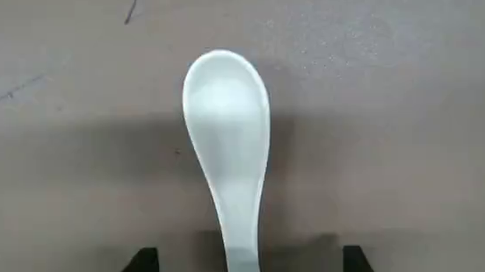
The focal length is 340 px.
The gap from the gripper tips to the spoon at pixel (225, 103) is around 6.9 centimetres.
